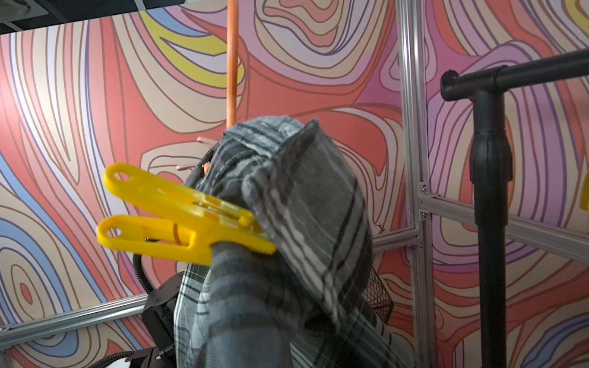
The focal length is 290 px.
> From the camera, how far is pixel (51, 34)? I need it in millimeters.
Roughly 482 mm from the viewpoint.
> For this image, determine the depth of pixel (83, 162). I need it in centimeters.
Estimated at 53.0 cm.
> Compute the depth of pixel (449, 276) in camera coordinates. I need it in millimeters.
Estimated at 777 mm.
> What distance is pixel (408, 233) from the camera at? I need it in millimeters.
788 mm or so.
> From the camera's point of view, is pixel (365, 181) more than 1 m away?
no
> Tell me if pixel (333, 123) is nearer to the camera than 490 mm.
no
